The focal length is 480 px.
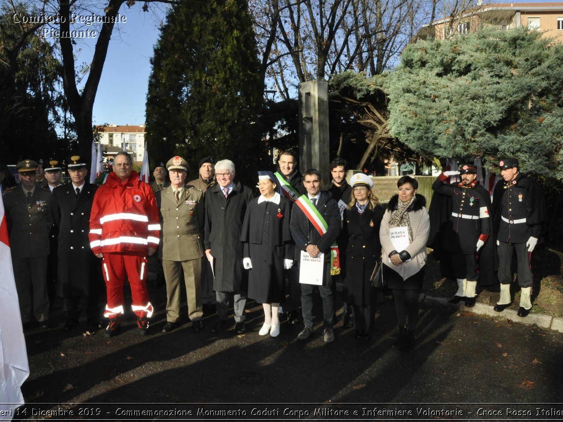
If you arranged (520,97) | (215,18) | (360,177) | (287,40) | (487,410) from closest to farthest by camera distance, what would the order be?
(487,410), (360,177), (520,97), (215,18), (287,40)

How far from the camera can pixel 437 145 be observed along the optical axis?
9.06 metres

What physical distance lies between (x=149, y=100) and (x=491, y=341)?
7441mm

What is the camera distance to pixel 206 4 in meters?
9.59

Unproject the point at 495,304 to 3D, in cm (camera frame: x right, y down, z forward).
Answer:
(307, 134, 695)

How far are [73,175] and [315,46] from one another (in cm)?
1404

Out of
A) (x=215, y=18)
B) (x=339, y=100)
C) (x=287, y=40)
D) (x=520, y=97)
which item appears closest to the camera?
(x=520, y=97)

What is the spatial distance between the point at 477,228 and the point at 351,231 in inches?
89.7

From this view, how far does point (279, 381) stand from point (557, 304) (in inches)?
170

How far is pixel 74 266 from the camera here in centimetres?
624

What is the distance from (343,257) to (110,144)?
260 ft

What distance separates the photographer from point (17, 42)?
1049cm

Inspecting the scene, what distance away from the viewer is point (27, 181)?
6.39 metres

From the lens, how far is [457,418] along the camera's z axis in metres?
3.92

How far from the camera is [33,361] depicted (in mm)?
5135

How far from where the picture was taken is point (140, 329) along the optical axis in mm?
6096

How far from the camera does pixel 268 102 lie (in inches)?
520

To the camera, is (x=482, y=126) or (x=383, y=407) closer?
(x=383, y=407)

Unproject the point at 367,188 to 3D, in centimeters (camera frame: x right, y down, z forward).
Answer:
(103, -27, 579)

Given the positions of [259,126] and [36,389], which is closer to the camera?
[36,389]

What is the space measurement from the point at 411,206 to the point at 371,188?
607 millimetres

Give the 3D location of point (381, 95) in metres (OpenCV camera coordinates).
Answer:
(2.51, -2.89, 12.14)

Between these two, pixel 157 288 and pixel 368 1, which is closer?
pixel 157 288
